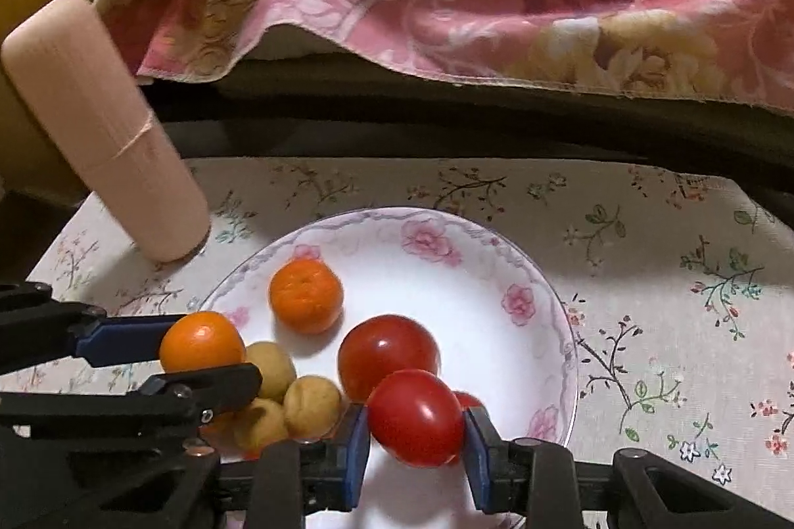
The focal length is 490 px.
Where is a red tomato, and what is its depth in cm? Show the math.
Pixel: (415, 416)
Edge pixels: (389, 451), (447, 386)
Apparent span = √((447 − 389)² + (451 − 386)²) = 87 px
Physical span ≈ 2.5 cm
Depth = focal length × physical span ÷ apparent span = 490 × 2.5 ÷ 87 = 14.1 cm
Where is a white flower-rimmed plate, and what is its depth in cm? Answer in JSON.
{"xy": [488, 306], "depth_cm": 22.2}
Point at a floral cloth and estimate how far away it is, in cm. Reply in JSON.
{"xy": [718, 351], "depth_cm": 19.6}
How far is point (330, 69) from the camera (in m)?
0.269
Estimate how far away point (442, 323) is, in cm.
22.9
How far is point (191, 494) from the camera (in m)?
0.071
